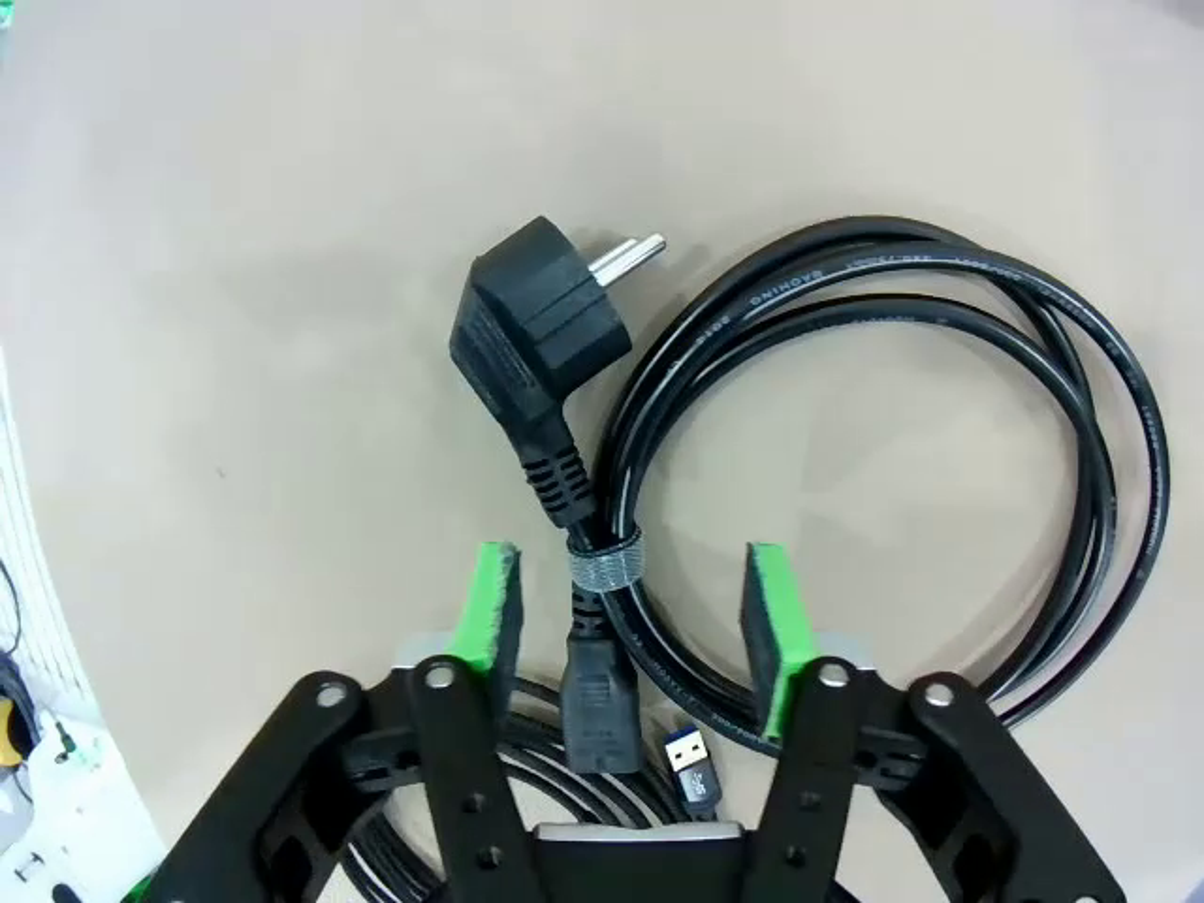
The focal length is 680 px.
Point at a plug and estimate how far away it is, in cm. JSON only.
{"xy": [537, 330], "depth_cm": 13.2}
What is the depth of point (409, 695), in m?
0.10
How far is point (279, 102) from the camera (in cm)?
15.9
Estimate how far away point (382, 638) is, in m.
0.21
